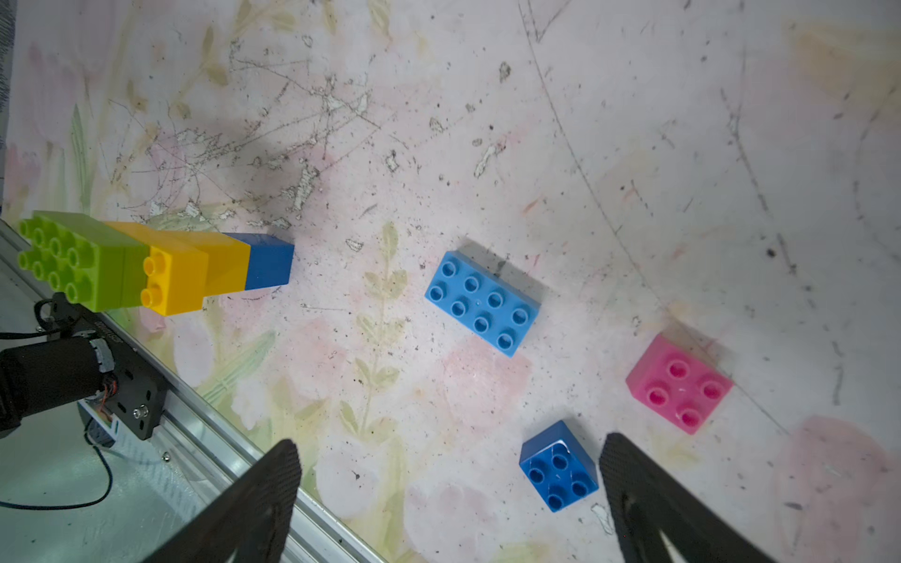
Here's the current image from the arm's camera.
> Which sits closer to the frame's right border: the yellow block @ column 176, row 262 or the pink brick @ column 680, row 388?
a) the yellow block
b) the pink brick
b
> On a slide of this picture viewed from its printed side, which way from the dark blue brick @ column 555, row 462 is the yellow block @ column 176, row 262, left or right?
a) left
b) right
a
> Splitting the image with a vertical line between the pink brick @ column 680, row 388 and the green brick @ column 82, row 256, is the pink brick @ column 680, row 388 in the right or left part?
a) left
b) right
b
> If the photo were flipped horizontally, which side would the green brick @ column 82, row 256 be on, right or left?
a) left
b) right
b
